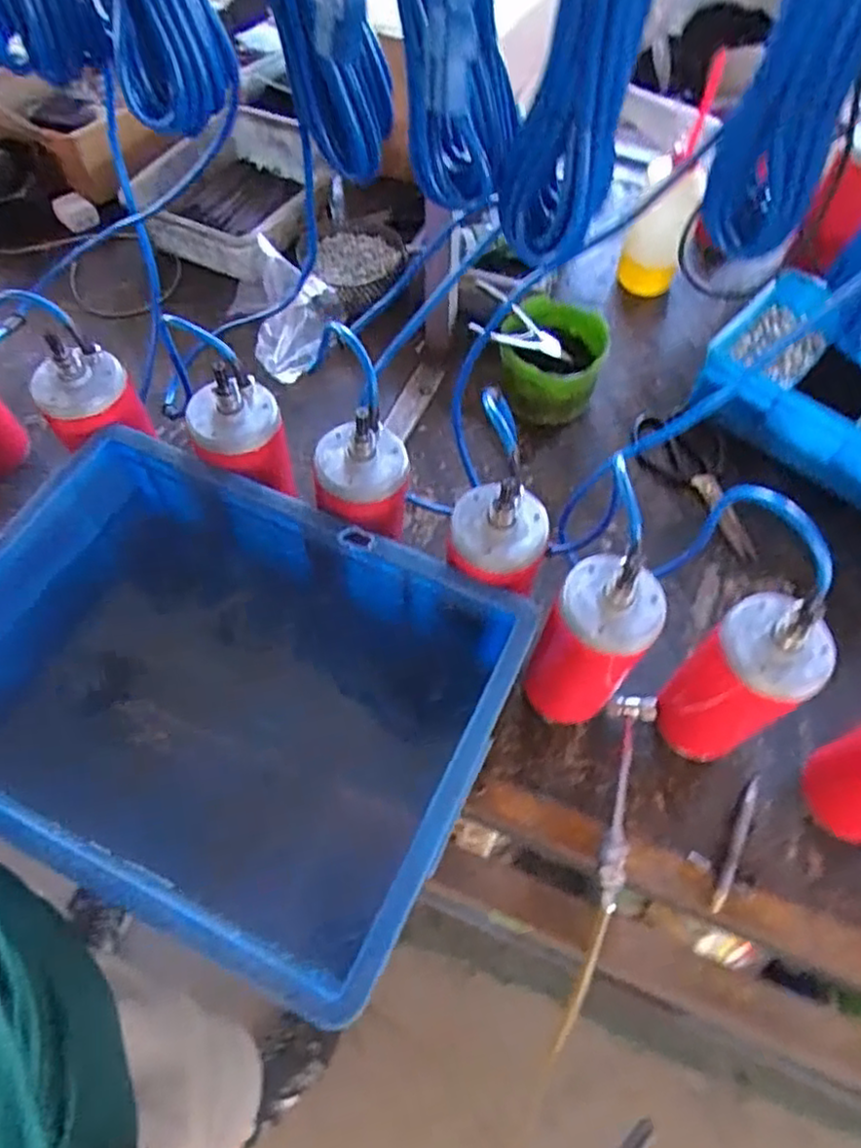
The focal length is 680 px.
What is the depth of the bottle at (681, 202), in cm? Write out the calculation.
Edges: (719, 53), (638, 298)
Actual size ≈ 30.7 cm
Size in pixels = √((719 - 638)² + (298 - 53)²) = 258 px
Depth = focal length · actual size / size in pixels = 680 · 30.7 / 258 = 80.9 cm
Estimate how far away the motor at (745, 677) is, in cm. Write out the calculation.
Edges: (656, 730), (822, 614)
Actual size ≈ 15.9 cm
Size in pixels = √((822 - 656)² + (730 - 614)²) = 203 px
Depth = focal length · actual size / size in pixels = 680 · 15.9 / 203 = 53.3 cm
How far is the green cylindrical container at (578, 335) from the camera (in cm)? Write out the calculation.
Edges: (545, 295), (545, 427)
Actual size ≈ 14.9 cm
Size in pixels = 427 - 295 = 132 px
Depth = focal length · actual size / size in pixels = 680 · 14.9 / 132 = 76.8 cm
